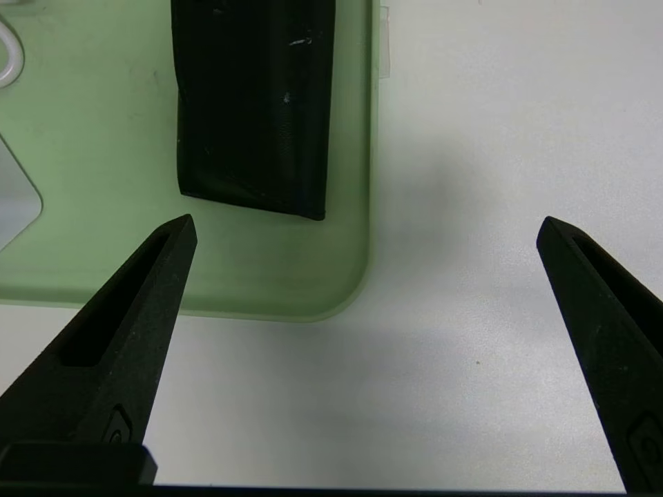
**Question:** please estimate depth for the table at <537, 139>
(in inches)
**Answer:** Approximately 7.5 in.

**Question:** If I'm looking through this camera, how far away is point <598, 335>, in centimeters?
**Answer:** 8.9 cm, roughly.

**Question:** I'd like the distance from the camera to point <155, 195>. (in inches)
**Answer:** It's about 8.8 in away.

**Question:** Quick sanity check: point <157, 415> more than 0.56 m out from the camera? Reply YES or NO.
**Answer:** NO

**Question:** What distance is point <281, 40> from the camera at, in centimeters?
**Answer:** That's 16.5 cm.

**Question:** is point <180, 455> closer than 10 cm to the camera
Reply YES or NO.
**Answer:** NO

